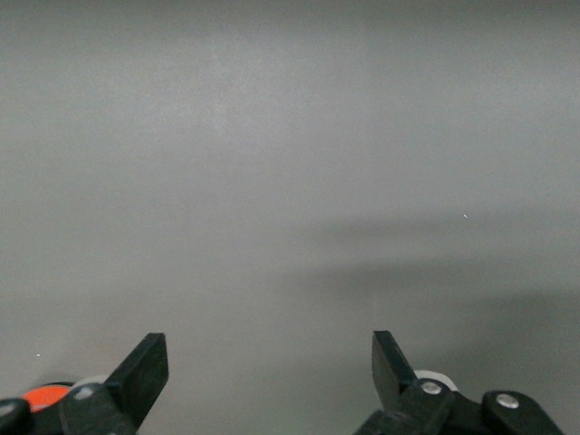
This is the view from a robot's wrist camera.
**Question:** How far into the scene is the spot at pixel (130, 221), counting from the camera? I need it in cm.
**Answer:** ~53.3 centimetres

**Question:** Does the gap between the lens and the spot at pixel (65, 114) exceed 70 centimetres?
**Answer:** nope

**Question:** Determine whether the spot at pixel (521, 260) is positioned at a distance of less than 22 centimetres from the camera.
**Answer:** nope

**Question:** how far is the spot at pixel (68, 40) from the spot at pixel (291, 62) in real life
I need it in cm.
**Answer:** ~31.0 centimetres

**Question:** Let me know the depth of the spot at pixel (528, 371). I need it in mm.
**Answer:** ~570 millimetres

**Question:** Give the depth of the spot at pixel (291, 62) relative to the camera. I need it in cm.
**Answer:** ~48.2 centimetres

